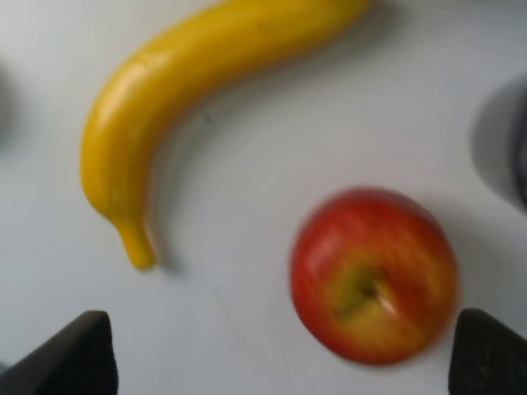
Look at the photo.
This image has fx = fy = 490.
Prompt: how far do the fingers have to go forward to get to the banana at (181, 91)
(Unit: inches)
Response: Roughly 6.6 inches.

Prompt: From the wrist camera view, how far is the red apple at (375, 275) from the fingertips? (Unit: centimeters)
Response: Roughly 10.6 centimeters.

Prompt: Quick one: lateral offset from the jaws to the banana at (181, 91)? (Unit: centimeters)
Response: 4.7 centimeters left.

